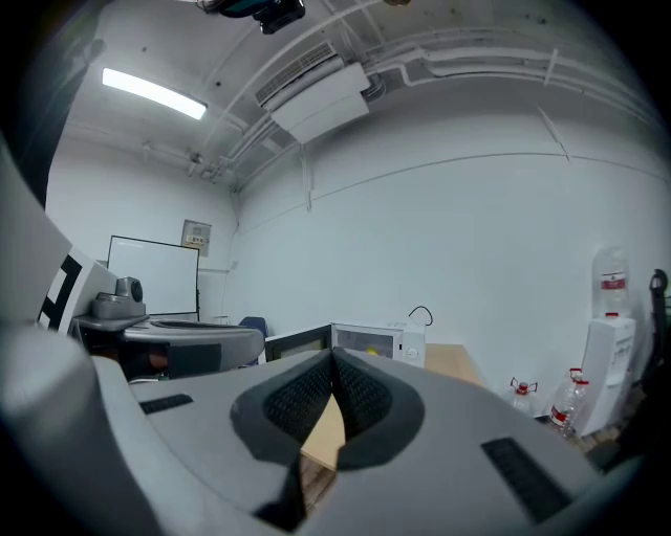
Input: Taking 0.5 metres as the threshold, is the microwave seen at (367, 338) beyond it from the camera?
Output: yes
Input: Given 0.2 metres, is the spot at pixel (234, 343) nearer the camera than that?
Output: yes
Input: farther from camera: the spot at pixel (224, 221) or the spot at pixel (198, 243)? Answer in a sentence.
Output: The spot at pixel (224, 221) sits farther back.
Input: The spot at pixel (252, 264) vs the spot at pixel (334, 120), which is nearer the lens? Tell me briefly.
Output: Looks like the spot at pixel (334, 120).
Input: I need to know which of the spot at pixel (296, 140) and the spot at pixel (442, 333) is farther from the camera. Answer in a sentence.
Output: I'd go with the spot at pixel (296, 140).
